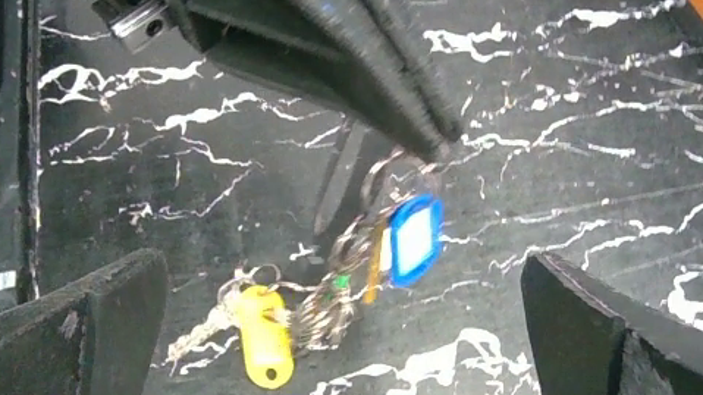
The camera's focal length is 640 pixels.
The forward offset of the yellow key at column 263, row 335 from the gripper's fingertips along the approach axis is five centimetres.
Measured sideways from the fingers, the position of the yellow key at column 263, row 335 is four centimetres to the left.
